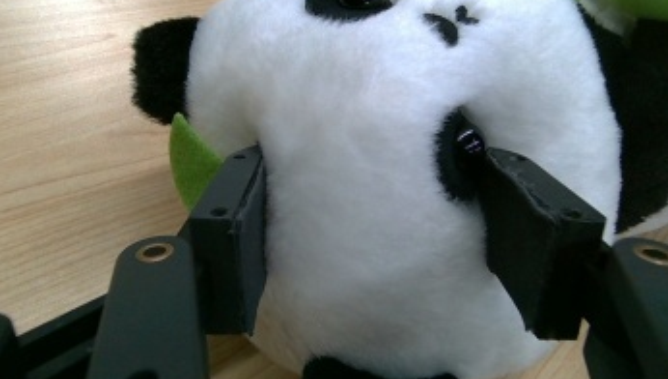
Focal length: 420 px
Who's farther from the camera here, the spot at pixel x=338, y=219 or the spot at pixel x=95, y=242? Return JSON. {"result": "spot at pixel x=95, y=242"}
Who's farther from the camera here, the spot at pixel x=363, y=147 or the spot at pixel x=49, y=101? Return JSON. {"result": "spot at pixel x=49, y=101"}
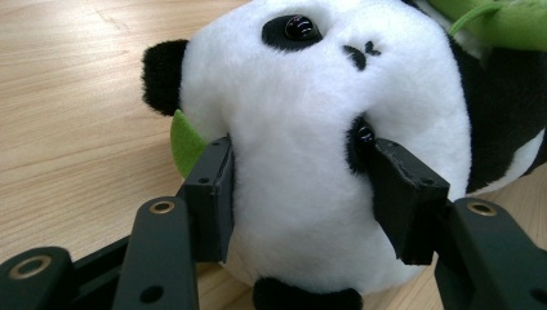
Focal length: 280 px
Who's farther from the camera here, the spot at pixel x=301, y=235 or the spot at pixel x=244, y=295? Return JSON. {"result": "spot at pixel x=244, y=295"}
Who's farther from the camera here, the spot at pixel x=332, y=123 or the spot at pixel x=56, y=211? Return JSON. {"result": "spot at pixel x=56, y=211"}
